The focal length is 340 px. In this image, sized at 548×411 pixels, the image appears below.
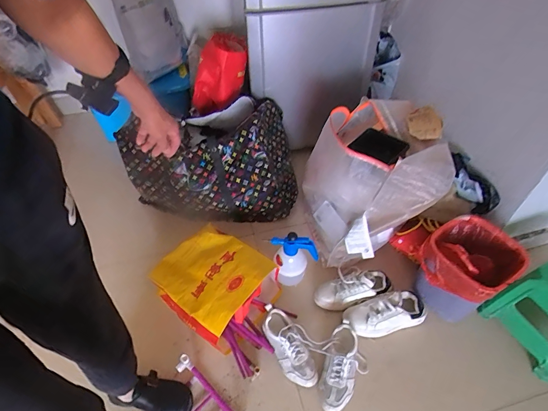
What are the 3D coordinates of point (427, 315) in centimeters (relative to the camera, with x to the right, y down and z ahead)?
(55.2, 39.7, 122.9)

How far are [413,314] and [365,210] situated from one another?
0.381 m

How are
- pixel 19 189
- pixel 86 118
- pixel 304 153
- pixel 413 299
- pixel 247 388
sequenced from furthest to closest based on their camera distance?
pixel 86 118 → pixel 304 153 → pixel 413 299 → pixel 247 388 → pixel 19 189

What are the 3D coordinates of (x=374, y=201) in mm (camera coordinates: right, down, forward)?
(333, -13, 1125)

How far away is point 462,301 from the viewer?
4.095 feet

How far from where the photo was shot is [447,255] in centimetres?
106.7

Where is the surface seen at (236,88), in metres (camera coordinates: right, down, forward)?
(-0.169, -0.520, 1.518)

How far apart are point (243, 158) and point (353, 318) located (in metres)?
0.736

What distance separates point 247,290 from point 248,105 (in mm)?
800

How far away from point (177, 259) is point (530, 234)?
1418 millimetres

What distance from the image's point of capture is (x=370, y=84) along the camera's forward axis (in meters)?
1.872

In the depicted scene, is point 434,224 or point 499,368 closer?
point 499,368

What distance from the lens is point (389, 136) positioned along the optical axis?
1209 millimetres

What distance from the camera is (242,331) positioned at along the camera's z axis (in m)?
1.140

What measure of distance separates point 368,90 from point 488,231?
43.53 inches

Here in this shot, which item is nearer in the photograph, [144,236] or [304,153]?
[304,153]

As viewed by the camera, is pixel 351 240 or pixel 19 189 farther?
pixel 351 240

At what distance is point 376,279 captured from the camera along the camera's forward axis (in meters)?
1.236

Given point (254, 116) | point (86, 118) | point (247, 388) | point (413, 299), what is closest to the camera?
point (247, 388)

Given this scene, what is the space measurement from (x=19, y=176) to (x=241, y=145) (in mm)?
921

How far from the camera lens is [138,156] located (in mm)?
1289

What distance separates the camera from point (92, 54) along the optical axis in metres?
0.454

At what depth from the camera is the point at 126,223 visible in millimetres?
2086
